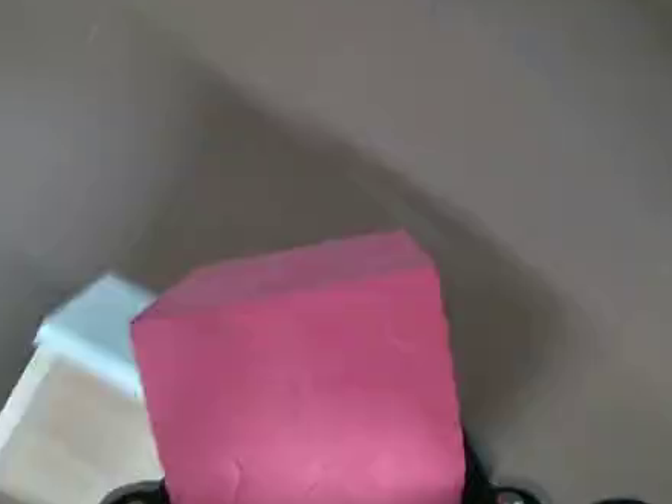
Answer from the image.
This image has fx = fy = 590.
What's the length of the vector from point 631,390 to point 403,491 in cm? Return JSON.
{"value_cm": 41.1}
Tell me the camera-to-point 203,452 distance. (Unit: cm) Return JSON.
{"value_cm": 11.2}
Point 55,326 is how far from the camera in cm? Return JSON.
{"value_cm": 24.6}
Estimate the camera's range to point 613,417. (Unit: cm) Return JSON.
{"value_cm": 46.3}
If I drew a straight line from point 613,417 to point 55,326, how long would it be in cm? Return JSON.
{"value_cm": 41.1}
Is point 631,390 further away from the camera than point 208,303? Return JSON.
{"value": true}
